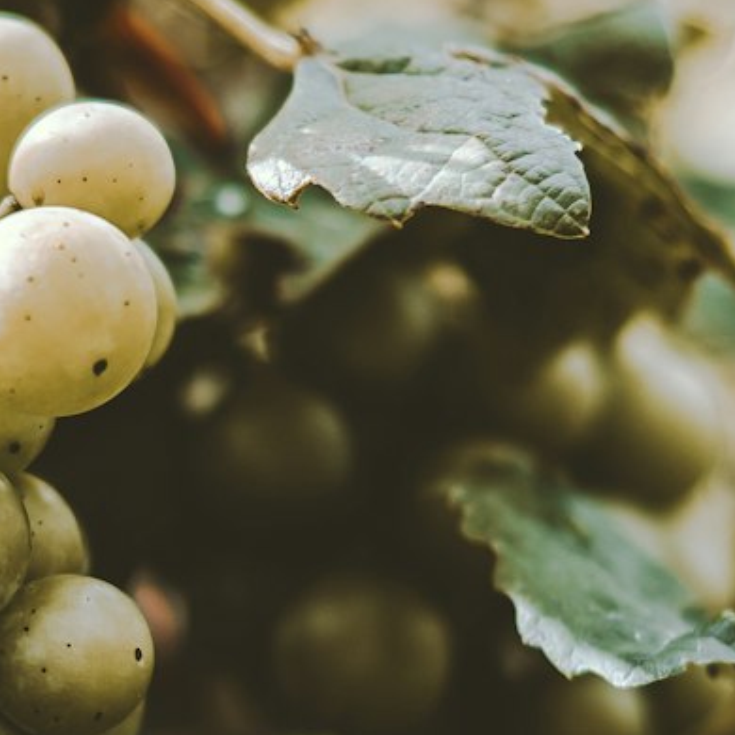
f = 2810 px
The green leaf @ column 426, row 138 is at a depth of 197 millimeters.
